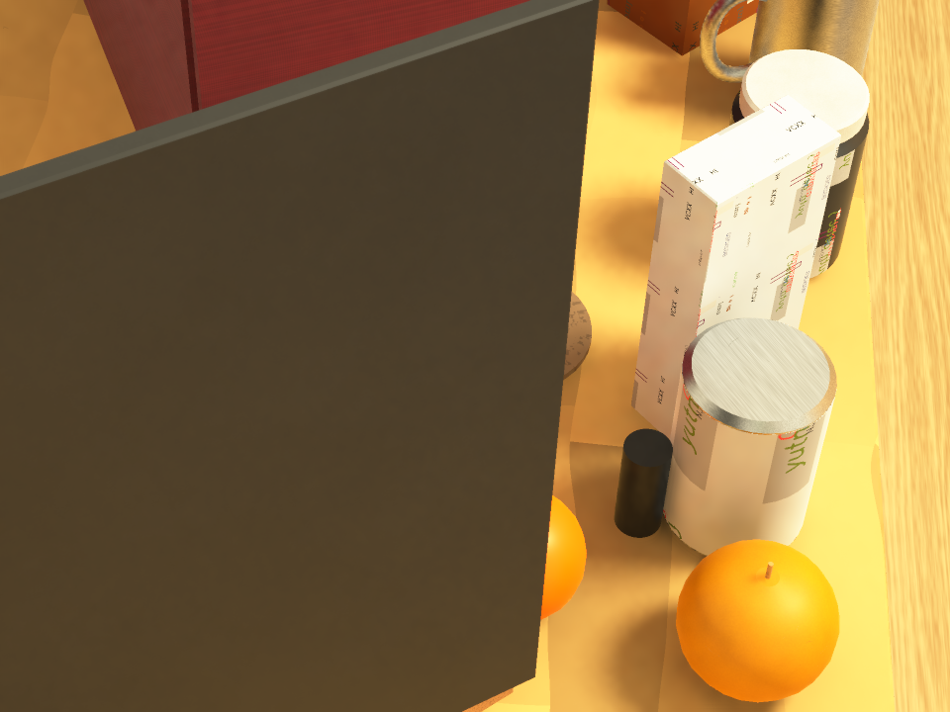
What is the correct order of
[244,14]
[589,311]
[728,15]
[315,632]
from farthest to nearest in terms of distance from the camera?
[728,15] > [589,311] > [244,14] > [315,632]

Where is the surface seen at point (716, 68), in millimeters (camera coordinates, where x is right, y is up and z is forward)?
(148, 175, 1202)

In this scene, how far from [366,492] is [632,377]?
0.431 meters

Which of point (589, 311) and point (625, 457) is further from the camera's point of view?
point (589, 311)

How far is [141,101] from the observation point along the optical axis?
3.761 feet

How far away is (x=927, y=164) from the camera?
2480mm

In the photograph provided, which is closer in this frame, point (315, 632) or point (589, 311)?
point (315, 632)

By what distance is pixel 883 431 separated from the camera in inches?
85.95

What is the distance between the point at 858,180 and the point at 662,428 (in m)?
0.242

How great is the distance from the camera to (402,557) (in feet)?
2.318

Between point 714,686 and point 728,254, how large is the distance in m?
0.206

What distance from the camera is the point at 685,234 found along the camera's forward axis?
0.946 meters

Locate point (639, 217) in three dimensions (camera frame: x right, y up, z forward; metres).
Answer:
(0.097, 0.082, 1.164)

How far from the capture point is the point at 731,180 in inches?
36.37

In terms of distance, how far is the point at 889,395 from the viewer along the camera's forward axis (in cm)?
221.9

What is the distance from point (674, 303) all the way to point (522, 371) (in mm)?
329

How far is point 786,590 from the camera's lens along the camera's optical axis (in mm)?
902
